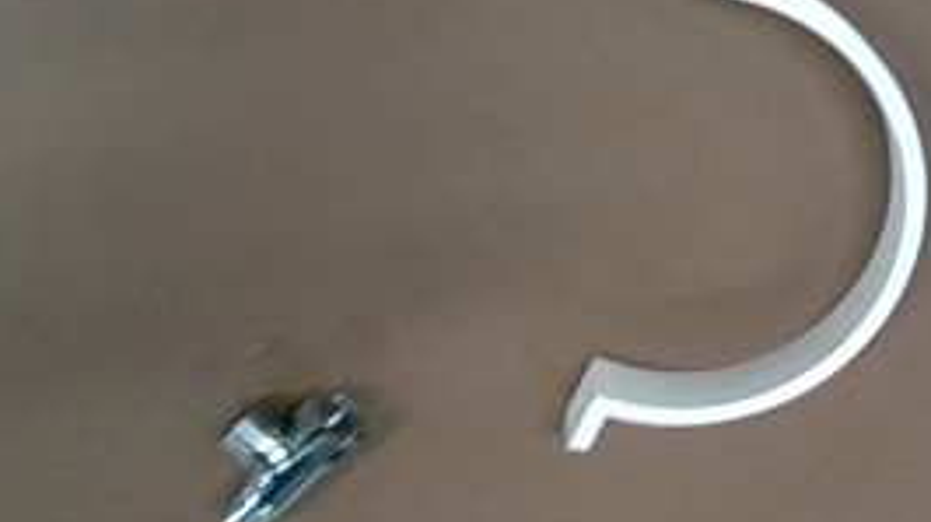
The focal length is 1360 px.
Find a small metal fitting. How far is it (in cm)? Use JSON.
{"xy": [292, 460], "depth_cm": 47.7}
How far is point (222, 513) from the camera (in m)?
0.497
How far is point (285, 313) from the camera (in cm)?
47.7
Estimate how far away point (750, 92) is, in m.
0.462
